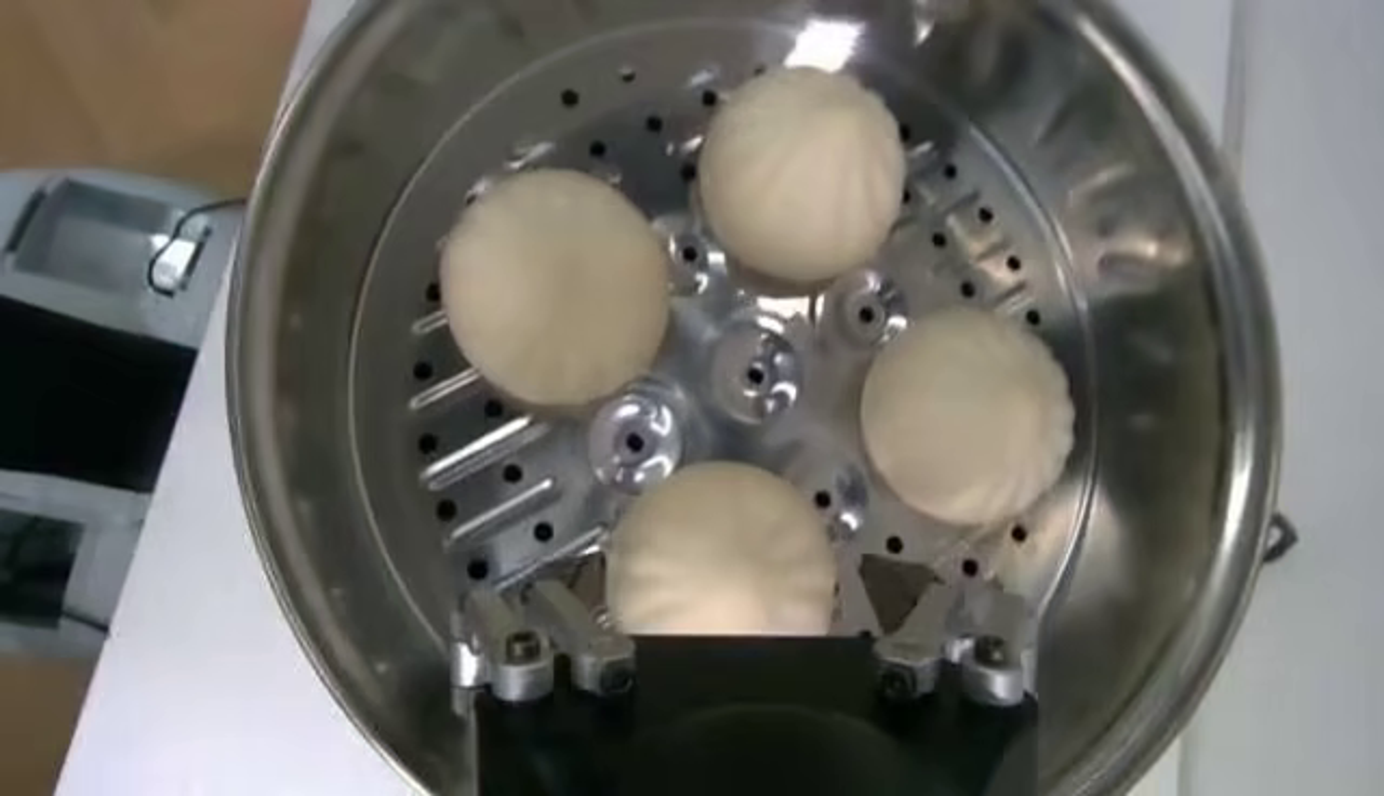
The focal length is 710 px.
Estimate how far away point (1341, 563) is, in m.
0.405
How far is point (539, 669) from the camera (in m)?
0.139
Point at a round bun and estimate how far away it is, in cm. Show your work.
Pixel: (554, 264)
Edge pixels: (554, 171), (554, 405)
Span in pixels = 405 - 171 = 234 px
Real span ~ 7.5 cm
Distance from the camera = focal length * real span / span in pixels = 710 * 7.5 / 234 = 22.8 cm
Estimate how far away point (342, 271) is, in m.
0.223
